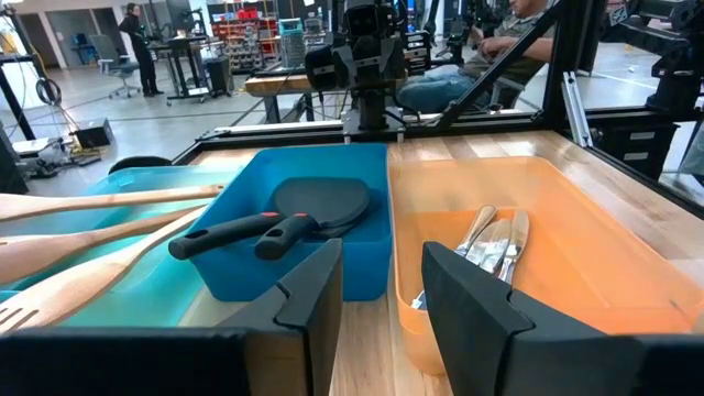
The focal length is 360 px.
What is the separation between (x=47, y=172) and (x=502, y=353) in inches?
136.48

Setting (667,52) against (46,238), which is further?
(667,52)

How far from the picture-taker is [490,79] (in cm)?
75.0

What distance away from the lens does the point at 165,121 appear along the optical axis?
3.459m

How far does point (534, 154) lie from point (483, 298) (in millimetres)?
667

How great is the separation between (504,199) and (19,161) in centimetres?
348.6

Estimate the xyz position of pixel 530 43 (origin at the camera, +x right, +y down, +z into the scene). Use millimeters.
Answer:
(357, -318, 714)

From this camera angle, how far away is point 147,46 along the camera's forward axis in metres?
4.147

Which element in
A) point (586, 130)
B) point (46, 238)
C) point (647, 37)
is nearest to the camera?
point (46, 238)

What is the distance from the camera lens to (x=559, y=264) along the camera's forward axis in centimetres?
33.8

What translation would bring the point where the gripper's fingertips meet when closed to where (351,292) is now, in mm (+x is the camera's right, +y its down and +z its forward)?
(-13, 66, 223)

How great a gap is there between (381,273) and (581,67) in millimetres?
689

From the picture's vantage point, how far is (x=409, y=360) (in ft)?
0.926

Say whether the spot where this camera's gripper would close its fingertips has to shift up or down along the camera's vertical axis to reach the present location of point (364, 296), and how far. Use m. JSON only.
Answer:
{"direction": "down", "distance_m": 0.072}

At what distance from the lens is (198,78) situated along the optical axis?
4270mm

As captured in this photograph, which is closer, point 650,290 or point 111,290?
point 650,290

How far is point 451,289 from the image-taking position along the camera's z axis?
0.269ft

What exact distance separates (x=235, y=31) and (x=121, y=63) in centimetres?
148.2

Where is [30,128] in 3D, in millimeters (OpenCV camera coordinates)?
(-2823, -631, 3067)

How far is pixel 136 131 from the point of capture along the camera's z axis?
3.243 meters

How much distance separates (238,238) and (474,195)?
304 millimetres

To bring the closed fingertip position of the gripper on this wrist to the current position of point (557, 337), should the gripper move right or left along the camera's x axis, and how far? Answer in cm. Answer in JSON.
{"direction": "right", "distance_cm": 2.1}

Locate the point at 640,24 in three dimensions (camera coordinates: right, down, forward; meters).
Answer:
(0.755, -0.463, 0.928)

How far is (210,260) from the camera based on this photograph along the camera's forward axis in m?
0.327

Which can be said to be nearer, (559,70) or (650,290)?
(650,290)

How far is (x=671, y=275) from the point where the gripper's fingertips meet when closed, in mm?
238

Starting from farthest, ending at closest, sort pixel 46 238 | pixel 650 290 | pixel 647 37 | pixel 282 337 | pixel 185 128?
pixel 185 128 → pixel 647 37 → pixel 46 238 → pixel 650 290 → pixel 282 337
